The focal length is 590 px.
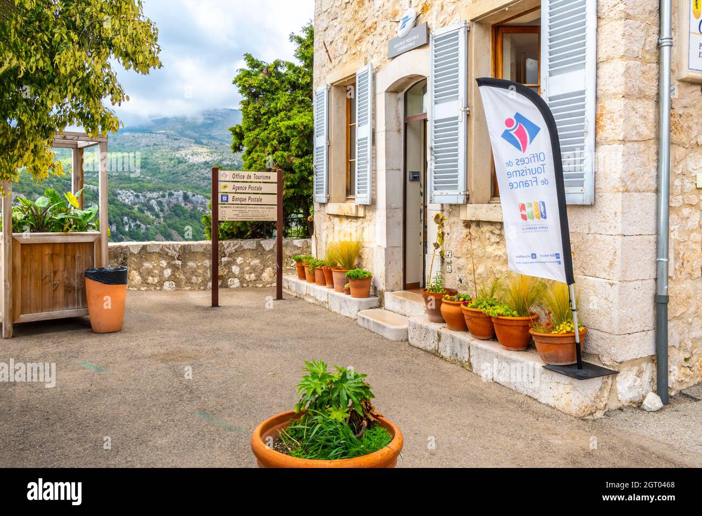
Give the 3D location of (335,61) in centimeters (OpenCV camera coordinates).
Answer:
(-22, -273, 817)

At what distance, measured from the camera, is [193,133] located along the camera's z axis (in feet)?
184

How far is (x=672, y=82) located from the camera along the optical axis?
4121mm

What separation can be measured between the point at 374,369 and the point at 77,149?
187 inches

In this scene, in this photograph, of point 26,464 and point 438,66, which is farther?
point 438,66

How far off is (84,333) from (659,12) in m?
5.95

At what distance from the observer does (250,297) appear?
8.70 meters

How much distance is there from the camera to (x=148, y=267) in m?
9.21

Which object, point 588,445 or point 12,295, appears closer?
point 588,445

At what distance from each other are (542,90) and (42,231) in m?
5.23

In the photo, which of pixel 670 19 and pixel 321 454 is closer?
pixel 321 454

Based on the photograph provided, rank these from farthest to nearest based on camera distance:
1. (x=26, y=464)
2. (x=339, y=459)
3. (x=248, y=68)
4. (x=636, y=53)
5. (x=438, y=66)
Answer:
(x=248, y=68) > (x=438, y=66) > (x=636, y=53) > (x=26, y=464) > (x=339, y=459)

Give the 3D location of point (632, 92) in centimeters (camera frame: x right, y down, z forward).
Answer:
(190, -112, 399)

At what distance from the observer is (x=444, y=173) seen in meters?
5.73

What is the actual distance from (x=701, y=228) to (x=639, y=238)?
762 mm

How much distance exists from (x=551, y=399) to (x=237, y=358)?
2.67 meters

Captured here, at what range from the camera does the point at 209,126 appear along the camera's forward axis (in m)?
76.4

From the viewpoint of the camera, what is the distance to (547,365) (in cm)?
408

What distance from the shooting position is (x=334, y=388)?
2361mm

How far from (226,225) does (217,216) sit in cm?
320

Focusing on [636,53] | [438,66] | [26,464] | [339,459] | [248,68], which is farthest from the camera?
[248,68]

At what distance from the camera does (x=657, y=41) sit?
13.4 feet

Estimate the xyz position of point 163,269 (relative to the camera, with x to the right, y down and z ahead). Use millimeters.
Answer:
(-2952, 175, 9297)
